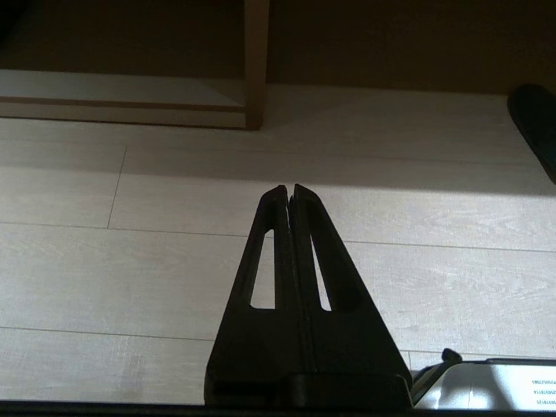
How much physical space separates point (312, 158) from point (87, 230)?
1.564ft

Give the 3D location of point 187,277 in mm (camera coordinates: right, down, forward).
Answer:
(-167, 127, 691)

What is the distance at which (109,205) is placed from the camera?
73.9 centimetres

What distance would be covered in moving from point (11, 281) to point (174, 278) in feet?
0.995

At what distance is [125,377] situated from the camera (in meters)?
0.614

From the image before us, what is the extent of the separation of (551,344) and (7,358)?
37.17 inches

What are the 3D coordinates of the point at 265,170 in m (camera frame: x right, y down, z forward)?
(-0.026, -0.080, 0.792)

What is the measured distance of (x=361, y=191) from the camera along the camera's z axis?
2.573ft

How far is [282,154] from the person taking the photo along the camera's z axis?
0.810 m

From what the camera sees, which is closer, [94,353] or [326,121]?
[94,353]

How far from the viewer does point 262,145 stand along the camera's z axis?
815 millimetres

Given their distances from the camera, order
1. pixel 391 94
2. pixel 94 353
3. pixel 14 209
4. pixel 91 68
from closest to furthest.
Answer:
pixel 94 353 < pixel 14 209 < pixel 91 68 < pixel 391 94

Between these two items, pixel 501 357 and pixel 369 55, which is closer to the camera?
pixel 501 357

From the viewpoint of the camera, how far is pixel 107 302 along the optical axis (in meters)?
0.663

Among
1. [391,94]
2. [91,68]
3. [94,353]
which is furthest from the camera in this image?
[391,94]

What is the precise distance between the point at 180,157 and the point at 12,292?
40.5cm

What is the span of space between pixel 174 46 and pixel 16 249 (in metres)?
0.529

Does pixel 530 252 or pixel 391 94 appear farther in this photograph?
pixel 391 94

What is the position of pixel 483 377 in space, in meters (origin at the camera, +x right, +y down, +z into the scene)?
(0.225, 0.185, 0.423)

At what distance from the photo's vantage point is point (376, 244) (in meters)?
0.740

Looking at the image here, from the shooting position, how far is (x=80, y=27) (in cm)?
83.0

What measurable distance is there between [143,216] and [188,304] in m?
0.200

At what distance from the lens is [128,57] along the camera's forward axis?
0.800m
